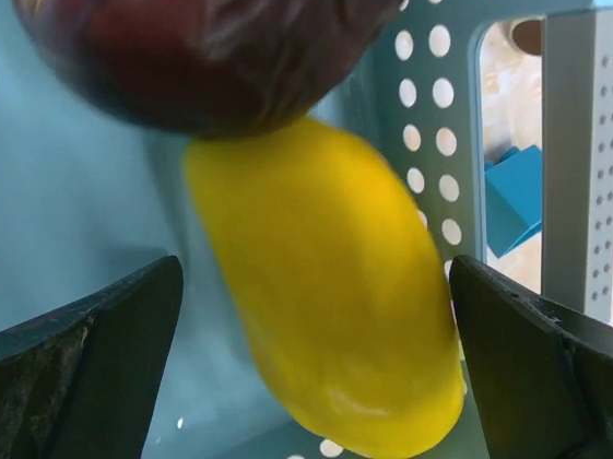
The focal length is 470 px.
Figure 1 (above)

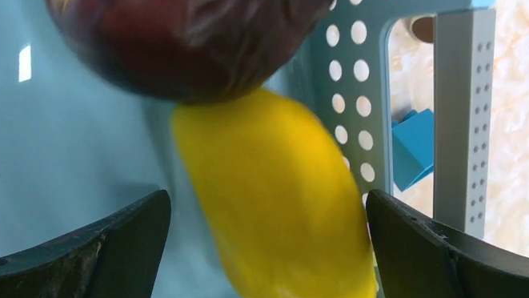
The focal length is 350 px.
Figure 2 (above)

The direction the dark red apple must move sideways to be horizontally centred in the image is right.
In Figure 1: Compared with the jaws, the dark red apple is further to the left in the image.
